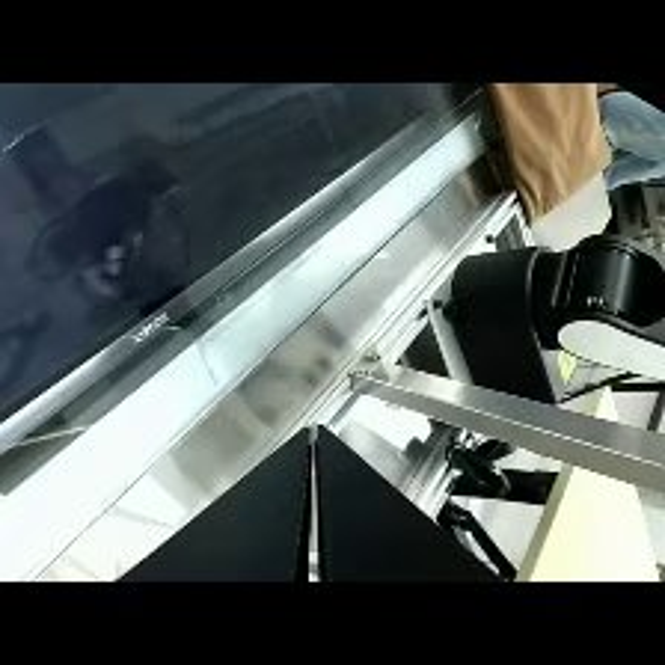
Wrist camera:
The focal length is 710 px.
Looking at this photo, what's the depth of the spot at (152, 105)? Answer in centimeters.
41.0
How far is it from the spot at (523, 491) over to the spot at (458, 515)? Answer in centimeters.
14.3
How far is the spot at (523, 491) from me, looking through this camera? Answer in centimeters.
74.4
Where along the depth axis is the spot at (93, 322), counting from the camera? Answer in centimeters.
37.4
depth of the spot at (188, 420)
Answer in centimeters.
41.7
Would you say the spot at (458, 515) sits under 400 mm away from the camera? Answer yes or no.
No
